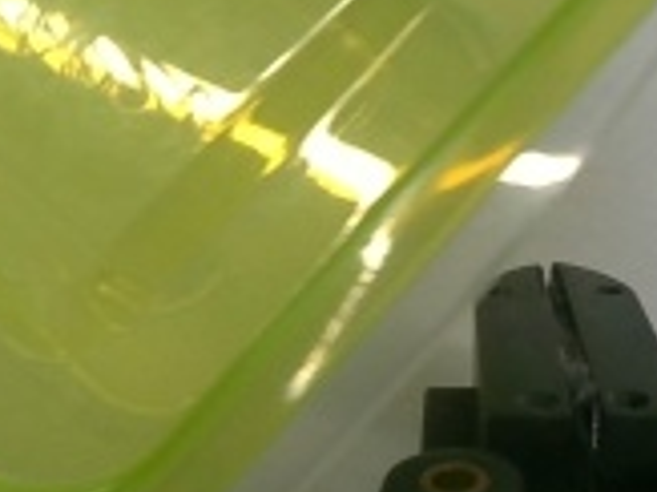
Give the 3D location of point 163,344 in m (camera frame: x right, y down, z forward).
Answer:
(-0.025, 0.015, 0.140)

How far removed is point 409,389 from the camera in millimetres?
119

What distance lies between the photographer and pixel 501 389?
0.080 meters

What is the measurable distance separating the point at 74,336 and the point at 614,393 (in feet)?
0.296

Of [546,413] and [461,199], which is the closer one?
[546,413]

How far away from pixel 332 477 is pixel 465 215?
0.044m

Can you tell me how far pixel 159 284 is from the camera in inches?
5.58

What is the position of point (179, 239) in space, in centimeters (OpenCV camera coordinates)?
(-2.2, -0.1, 14.3)

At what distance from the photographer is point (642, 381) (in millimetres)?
80

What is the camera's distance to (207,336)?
139 millimetres

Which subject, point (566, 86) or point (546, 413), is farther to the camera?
point (566, 86)

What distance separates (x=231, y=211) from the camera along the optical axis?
0.142 m

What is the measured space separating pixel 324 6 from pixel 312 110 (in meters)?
0.019

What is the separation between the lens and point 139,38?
15.1 cm

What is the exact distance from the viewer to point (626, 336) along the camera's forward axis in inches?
3.45

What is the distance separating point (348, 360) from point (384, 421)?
0.033 ft

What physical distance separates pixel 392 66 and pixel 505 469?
8.8cm

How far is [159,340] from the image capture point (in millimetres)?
140

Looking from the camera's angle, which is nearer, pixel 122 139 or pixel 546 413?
pixel 546 413

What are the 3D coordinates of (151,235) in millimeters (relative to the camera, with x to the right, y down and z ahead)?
(-27, -1, 143)

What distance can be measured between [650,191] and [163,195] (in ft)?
0.256
